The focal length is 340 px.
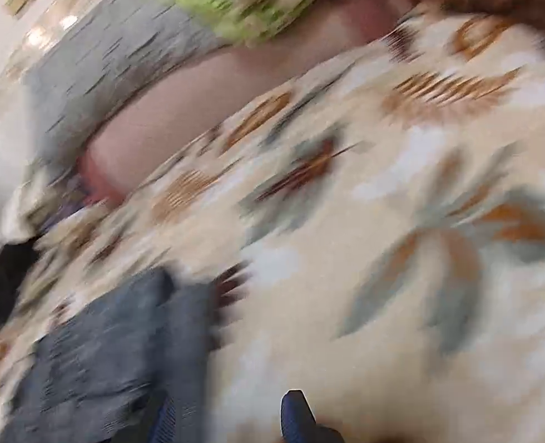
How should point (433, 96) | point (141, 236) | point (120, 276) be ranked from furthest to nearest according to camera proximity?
point (141, 236) > point (120, 276) > point (433, 96)

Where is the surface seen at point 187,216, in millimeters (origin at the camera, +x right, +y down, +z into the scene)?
(-107, -8, 425)

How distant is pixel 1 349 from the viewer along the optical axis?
0.53 meters

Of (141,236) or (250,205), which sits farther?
(141,236)

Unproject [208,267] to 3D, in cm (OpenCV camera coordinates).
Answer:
(-5.8, 4.2, 30.8)

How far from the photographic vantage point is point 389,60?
434mm

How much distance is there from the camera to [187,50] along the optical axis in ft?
2.00

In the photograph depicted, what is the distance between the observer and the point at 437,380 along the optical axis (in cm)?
12.6

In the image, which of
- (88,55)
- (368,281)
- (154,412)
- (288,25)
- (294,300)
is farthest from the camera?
(88,55)

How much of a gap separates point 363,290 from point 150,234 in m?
0.35

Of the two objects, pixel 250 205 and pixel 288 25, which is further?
pixel 288 25

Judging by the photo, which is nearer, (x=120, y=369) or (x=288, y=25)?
(x=120, y=369)

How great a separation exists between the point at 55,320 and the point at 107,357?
1.190ft

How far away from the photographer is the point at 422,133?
0.27 metres

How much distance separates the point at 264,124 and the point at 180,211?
0.595 ft

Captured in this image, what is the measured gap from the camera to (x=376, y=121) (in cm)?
32.4

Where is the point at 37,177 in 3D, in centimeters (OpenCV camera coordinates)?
(-64.2, -16.5, 79.9)

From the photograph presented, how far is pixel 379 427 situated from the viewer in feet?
0.41

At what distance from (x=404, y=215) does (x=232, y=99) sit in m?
0.53

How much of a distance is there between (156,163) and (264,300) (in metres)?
0.59

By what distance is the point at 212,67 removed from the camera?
631 mm

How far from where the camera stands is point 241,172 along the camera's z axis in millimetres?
420

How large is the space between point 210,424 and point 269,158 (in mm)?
301
